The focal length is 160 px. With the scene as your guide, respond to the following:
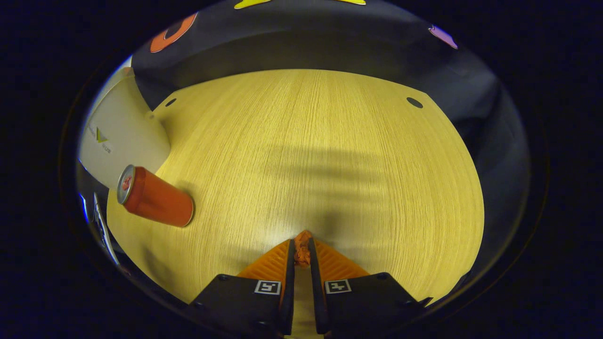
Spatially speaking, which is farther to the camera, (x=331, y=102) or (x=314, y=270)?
(x=331, y=102)

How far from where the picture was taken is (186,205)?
0.500 ft

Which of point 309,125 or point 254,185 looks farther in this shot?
point 309,125

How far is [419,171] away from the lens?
0.206 metres

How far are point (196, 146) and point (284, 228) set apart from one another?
230 mm

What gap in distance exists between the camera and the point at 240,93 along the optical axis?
1.002 feet

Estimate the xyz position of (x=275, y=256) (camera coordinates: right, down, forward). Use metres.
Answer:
(-0.021, 0.074, 0.102)

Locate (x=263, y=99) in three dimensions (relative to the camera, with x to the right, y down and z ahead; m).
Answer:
(-0.083, -0.181, 0.283)

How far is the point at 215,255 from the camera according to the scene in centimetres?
15.1

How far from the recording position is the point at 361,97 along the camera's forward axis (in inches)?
11.42

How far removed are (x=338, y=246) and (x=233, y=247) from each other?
0.430 ft

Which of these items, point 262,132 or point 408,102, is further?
point 408,102

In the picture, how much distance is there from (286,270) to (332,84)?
1.340ft

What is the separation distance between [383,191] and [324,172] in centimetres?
9.0

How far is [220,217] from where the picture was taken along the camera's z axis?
176 mm

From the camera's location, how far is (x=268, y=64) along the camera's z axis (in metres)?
0.356

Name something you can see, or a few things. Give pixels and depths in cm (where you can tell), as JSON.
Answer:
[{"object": "squeezed orange crumpled paper", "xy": [301, 249], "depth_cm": 11.8}, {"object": "wooden table", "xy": [320, 155], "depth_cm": 21.7}, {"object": "can", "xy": [156, 197]}]

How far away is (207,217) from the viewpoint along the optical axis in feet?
0.572
